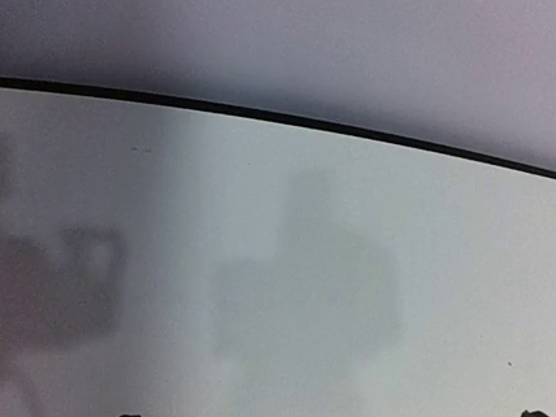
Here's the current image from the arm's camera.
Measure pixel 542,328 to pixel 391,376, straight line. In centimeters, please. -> 21.3 cm
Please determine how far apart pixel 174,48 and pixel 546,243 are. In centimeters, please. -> 52.5 cm
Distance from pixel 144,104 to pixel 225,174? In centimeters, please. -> 13.1 cm
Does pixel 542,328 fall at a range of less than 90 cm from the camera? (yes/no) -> Yes
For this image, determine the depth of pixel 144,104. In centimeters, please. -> 47.8 cm
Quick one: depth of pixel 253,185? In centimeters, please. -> 44.9 cm
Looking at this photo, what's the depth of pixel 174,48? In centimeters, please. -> 46.6 cm
